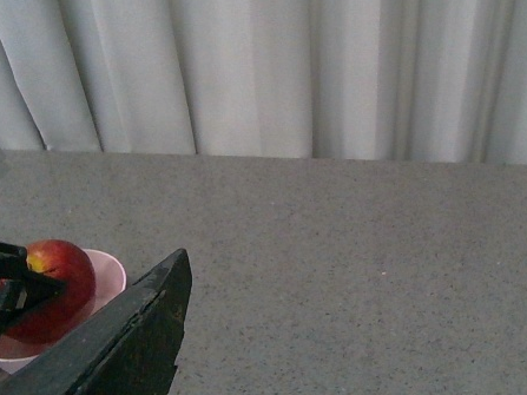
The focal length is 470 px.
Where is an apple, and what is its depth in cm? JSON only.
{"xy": [56, 258], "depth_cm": 38.0}
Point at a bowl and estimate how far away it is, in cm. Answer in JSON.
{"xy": [8, 355], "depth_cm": 38.1}
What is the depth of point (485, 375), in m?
0.39
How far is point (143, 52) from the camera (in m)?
0.60
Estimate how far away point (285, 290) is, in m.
0.47
